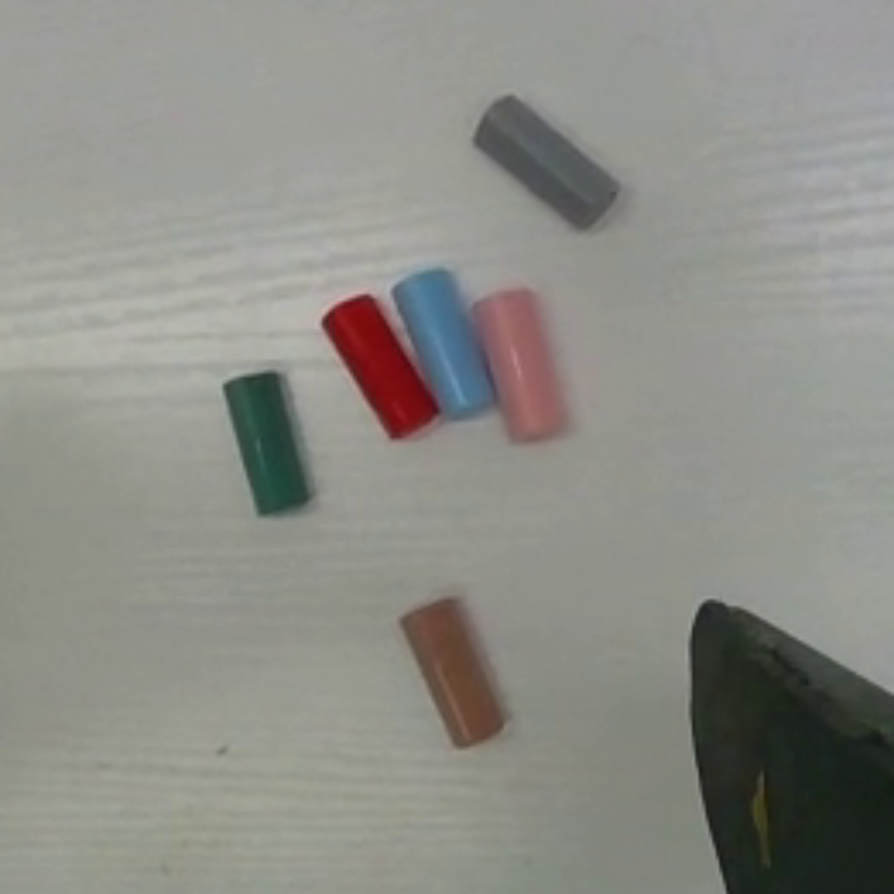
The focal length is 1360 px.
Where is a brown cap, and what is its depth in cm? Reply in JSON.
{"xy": [440, 628], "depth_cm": 28.5}
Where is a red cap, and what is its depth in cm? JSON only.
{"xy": [361, 330], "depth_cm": 28.5}
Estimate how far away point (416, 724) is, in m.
0.293
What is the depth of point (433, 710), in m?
0.292
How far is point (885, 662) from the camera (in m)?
0.268
